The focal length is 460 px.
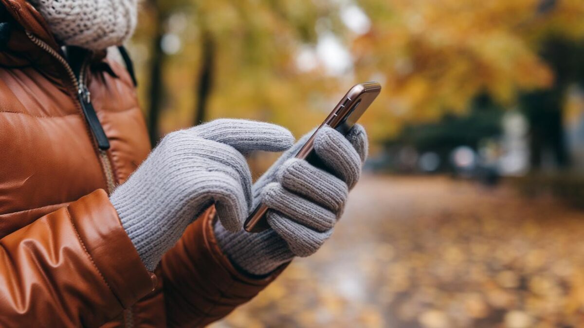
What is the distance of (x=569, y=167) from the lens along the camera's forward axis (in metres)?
14.0

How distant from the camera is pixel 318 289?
4926 mm

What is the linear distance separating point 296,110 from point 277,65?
343 cm

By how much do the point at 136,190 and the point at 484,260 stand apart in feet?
19.8

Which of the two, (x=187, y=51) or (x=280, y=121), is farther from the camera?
(x=280, y=121)

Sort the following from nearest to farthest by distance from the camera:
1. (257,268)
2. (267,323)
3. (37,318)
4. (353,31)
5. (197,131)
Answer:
(37,318) < (197,131) < (257,268) < (267,323) < (353,31)

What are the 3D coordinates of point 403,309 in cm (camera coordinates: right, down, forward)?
(102, 133, 421)

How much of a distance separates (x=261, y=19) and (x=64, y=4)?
12.4 ft

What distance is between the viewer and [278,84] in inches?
335

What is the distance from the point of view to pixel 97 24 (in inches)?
41.2

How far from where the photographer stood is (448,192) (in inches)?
705

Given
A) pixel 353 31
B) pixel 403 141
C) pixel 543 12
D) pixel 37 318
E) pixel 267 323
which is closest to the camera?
pixel 37 318

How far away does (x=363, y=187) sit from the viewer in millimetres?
23344

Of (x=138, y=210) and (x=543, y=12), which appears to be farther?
(x=543, y=12)

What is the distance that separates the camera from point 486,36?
7.36 metres

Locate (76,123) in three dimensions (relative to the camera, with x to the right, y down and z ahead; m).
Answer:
(-0.51, -0.09, 1.08)

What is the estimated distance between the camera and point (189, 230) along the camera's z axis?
4.44ft

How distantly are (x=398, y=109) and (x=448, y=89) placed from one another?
596 inches

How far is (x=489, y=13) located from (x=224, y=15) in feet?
18.4

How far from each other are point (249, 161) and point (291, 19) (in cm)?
373

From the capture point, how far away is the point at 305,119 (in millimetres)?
11516

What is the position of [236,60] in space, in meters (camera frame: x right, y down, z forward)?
(-0.70, -1.30, 5.82)
